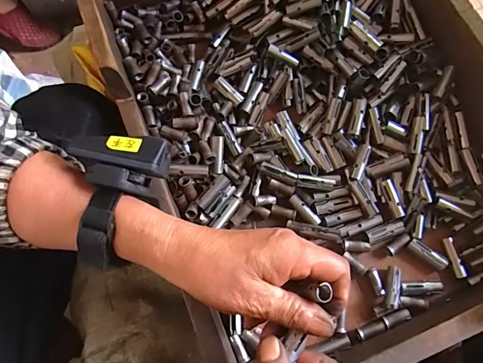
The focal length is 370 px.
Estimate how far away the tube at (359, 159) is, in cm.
36.0
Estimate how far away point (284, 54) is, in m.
0.378
